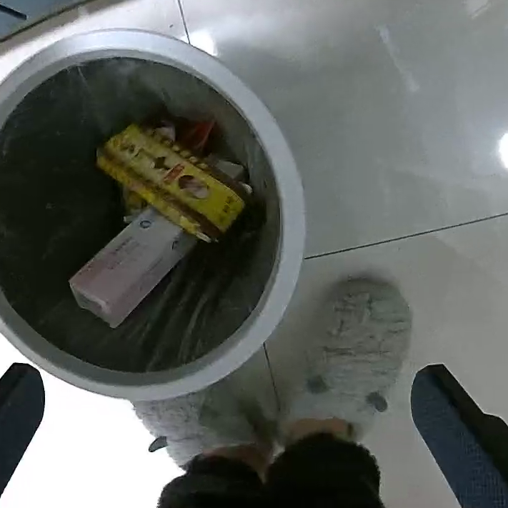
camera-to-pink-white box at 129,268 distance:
36.2 centimetres
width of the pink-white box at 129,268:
5.6 centimetres
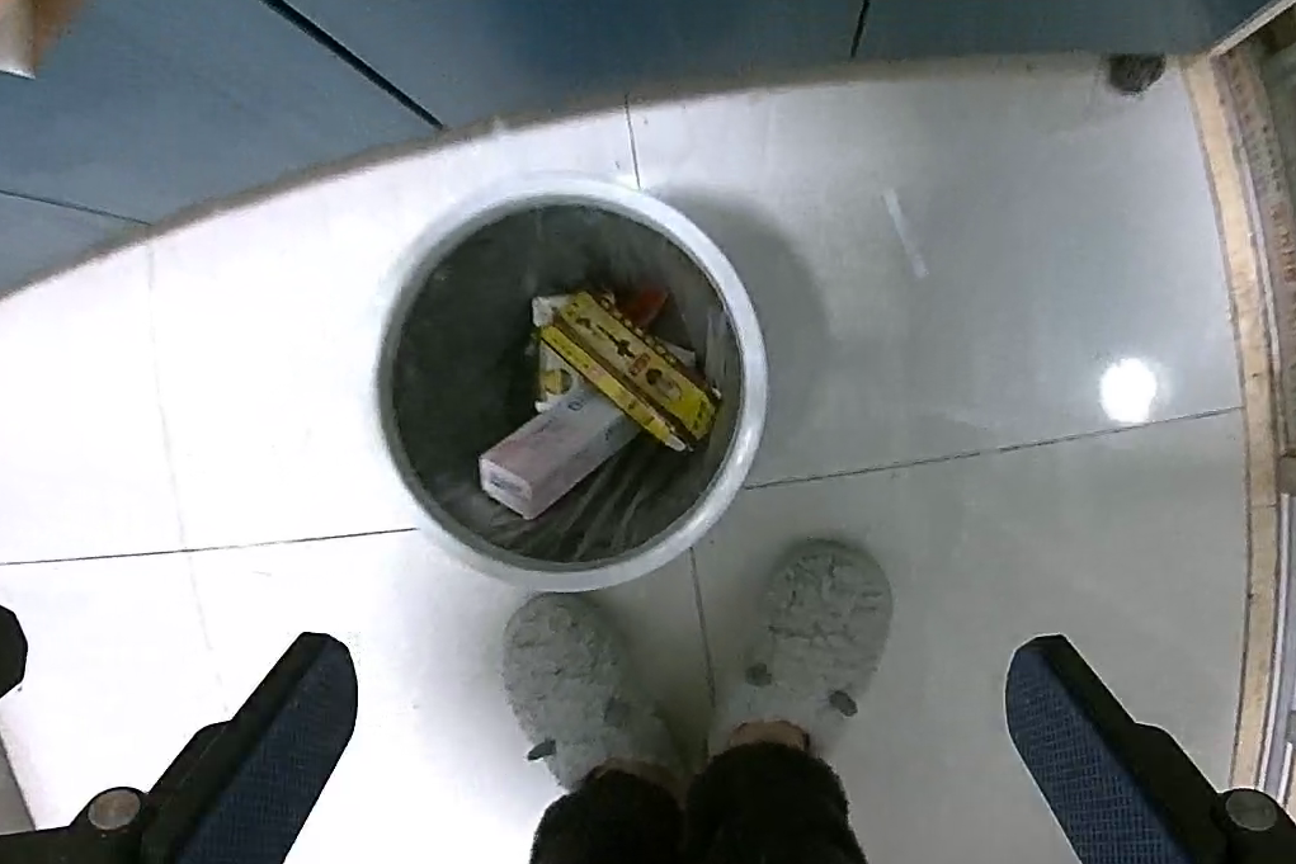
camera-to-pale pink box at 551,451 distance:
54.7 centimetres
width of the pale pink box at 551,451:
5.8 centimetres
